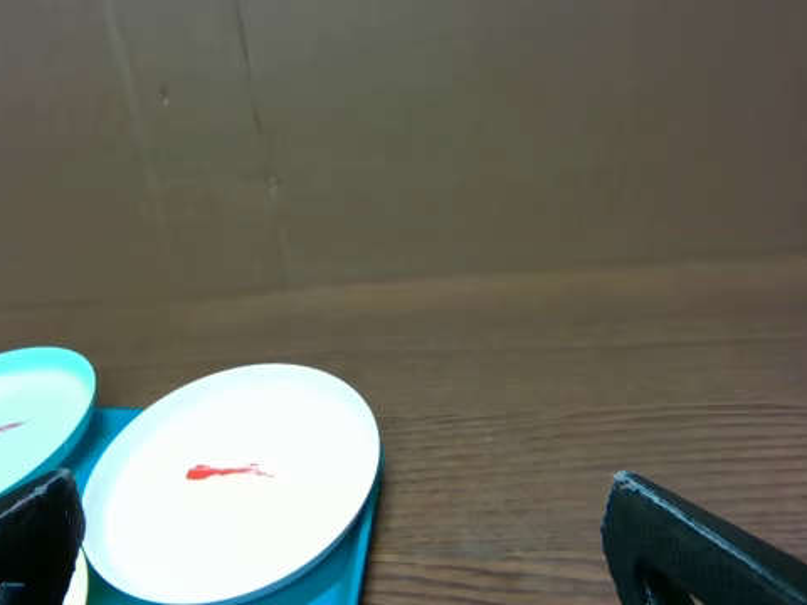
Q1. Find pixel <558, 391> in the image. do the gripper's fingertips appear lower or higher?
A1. Lower

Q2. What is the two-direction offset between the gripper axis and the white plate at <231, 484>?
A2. 6.9 centimeters to the left / 17.4 centimeters down

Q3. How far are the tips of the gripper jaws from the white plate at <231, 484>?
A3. About 26.6 centimeters

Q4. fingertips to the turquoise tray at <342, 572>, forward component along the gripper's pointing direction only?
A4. About 12.4 centimeters

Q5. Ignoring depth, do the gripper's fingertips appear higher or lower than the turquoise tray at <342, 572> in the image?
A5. Higher

